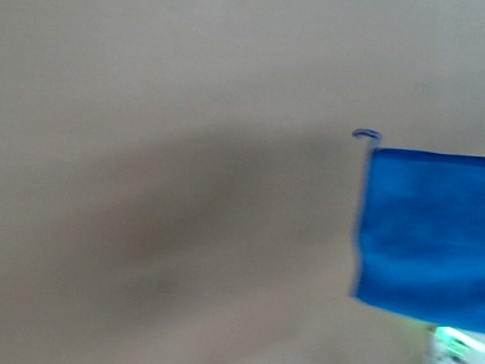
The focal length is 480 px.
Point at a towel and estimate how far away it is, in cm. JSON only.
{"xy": [455, 241], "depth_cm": 49.0}
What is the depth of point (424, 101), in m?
0.861
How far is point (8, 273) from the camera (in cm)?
58.8
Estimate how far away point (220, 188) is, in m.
0.703
